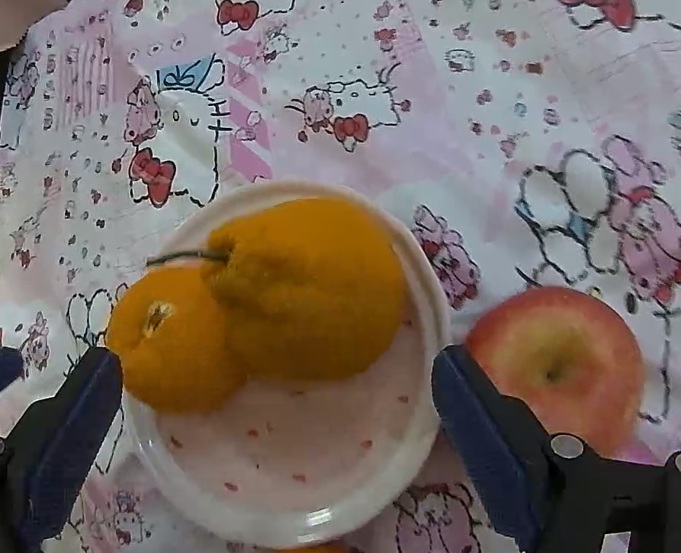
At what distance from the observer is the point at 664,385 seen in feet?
0.57

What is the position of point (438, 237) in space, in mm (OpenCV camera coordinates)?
(50, -19, 236)

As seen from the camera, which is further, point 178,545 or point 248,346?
point 178,545

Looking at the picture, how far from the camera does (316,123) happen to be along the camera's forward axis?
0.909ft

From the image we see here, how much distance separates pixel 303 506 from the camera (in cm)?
22.2

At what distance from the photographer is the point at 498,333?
16.4 centimetres

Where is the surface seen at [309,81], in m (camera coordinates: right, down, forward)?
(-0.018, -0.127, 0.287)

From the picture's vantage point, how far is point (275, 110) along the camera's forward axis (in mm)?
293

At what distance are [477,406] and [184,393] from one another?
16.8 cm

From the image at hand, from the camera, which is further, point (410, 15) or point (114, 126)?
point (114, 126)

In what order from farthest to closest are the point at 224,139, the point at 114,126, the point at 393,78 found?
the point at 114,126 → the point at 224,139 → the point at 393,78

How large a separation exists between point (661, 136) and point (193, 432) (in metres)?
0.30

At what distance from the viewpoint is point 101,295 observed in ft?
1.05

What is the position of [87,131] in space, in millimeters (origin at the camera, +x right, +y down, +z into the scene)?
(-229, -130, 368)

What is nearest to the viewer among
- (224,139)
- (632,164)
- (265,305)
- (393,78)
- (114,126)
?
(265,305)

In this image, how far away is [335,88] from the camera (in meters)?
0.28

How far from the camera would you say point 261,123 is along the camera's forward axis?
0.968 ft

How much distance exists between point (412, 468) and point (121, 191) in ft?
0.94

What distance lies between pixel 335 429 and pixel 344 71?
21.4 cm

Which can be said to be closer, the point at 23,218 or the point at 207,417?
the point at 207,417

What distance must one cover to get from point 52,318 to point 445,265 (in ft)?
1.02

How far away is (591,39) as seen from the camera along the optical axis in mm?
207
